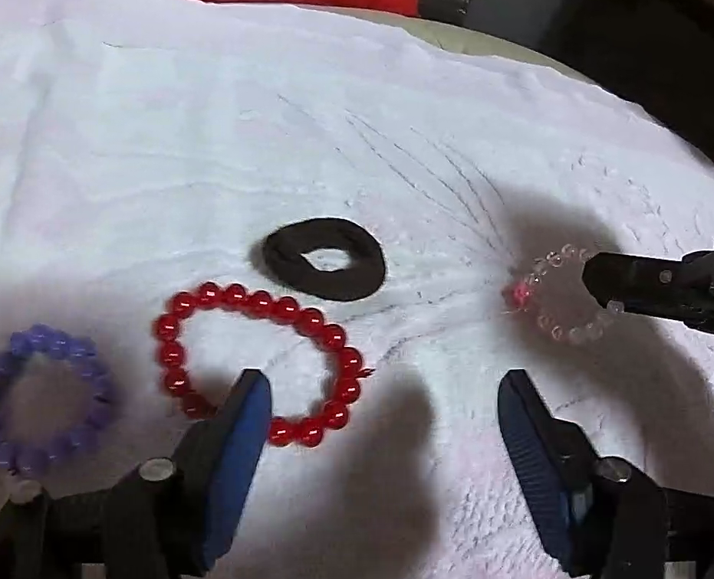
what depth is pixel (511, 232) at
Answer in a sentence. The distance between the lens and pixel (511, 232) is 23.0 cm.
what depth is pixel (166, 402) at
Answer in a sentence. The distance between the lens and pixel (166, 402) is 13.8 cm.
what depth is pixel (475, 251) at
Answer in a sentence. The distance between the lens and pixel (475, 251) is 21.4 cm.
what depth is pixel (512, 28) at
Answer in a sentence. The distance between the lens and pixel (512, 28) is 90.3 cm.
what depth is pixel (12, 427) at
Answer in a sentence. The distance between the lens and pixel (12, 427) is 11.7 cm.
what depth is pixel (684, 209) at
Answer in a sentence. The distance between the lens and pixel (684, 209) is 31.4 cm.
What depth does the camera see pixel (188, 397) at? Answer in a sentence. The depth at pixel (188, 397) is 13.8 cm.
